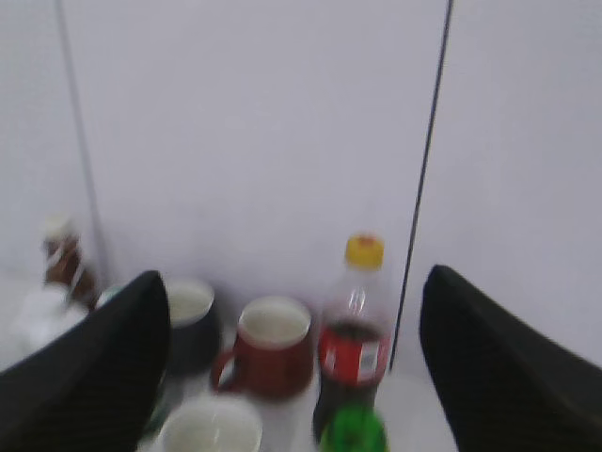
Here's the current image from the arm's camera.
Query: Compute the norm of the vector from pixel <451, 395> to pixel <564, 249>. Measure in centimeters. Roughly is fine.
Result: 38cm
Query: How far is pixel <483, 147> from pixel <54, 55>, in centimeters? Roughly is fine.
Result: 47cm
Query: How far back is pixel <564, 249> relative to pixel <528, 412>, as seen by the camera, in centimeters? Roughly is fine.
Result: 35cm
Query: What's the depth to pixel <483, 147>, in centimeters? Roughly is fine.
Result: 41cm
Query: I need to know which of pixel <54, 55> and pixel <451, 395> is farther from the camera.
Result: pixel <54, 55>
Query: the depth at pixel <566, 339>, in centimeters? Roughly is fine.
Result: 46cm
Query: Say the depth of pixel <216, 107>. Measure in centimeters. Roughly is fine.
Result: 49cm
